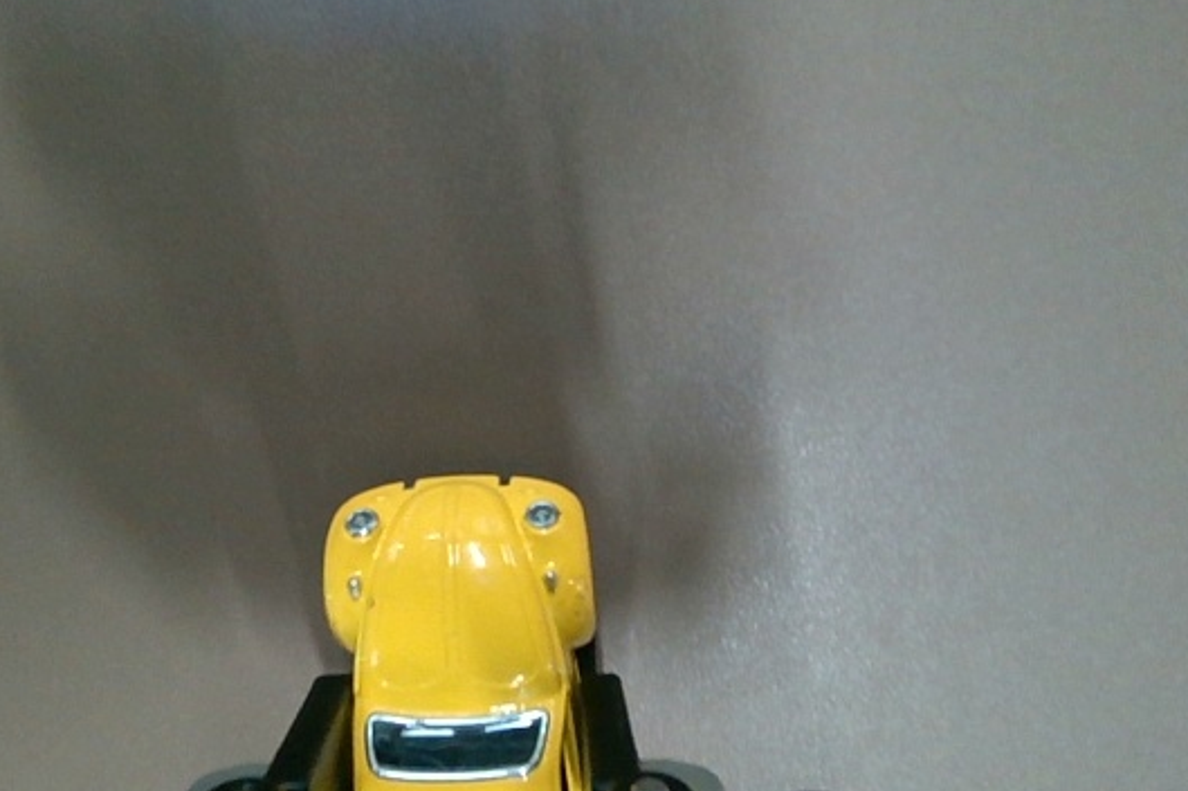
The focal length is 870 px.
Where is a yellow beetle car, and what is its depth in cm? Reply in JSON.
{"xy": [459, 576], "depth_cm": 13.3}
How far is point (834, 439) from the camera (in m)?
0.156
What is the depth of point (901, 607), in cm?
16.1
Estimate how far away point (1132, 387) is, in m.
0.150
